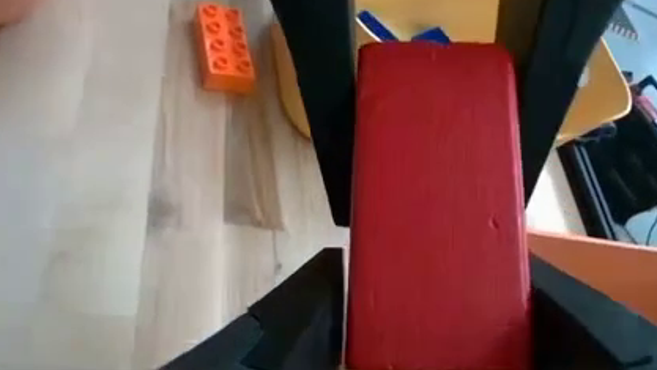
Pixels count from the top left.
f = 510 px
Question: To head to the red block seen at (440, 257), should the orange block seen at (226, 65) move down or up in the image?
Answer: down

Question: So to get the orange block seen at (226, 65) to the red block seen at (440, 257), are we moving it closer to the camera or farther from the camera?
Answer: closer

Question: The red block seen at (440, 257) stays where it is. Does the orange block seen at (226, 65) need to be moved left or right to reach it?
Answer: right

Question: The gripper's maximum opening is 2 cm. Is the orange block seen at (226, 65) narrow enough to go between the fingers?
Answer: no

